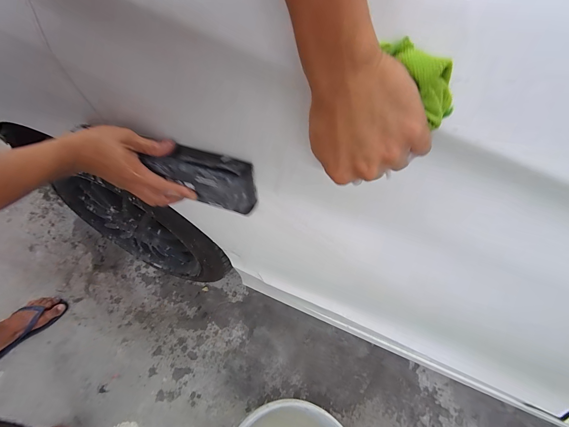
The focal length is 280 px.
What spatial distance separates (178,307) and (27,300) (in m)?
0.53

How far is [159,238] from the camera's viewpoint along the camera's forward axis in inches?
32.00

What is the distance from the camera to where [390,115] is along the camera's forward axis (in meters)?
0.21

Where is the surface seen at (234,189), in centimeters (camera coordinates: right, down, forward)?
(-6.4, -3.1, 36.1)

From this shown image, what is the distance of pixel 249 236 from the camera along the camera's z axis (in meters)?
0.52

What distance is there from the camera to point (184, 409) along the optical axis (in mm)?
861

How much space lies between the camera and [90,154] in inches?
13.96

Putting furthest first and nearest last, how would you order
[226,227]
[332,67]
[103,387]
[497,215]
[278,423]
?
[103,387], [278,423], [226,227], [497,215], [332,67]

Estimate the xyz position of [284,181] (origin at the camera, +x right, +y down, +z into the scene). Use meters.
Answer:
(0.000, -0.042, 0.371)

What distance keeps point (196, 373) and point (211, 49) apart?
3.130 ft

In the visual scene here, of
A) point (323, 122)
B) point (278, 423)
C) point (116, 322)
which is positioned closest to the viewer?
point (323, 122)

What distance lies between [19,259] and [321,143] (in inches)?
54.73

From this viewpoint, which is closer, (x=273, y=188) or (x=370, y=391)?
(x=273, y=188)

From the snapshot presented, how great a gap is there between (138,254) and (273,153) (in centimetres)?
90.0

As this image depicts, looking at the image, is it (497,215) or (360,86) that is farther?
(497,215)

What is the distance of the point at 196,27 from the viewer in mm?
276

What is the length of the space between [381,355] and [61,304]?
1119 millimetres

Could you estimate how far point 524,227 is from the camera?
283 mm

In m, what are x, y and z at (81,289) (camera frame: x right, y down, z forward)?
(-0.748, 0.282, 1.048)

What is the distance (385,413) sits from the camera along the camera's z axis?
883 millimetres

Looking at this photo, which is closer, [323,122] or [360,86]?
[360,86]

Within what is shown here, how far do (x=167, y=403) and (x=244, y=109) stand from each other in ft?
3.08

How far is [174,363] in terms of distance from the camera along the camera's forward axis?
92.7cm
